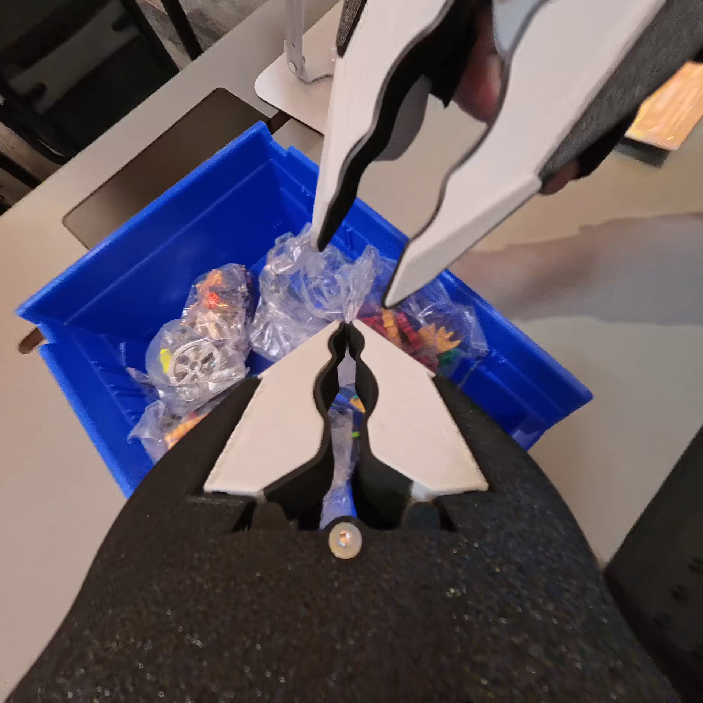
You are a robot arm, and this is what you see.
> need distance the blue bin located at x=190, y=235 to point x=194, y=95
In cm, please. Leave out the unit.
28.1
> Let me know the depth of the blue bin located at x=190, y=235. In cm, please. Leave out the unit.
23.7
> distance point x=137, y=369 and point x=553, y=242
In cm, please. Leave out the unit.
38.8
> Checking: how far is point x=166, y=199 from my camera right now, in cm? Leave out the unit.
20.8
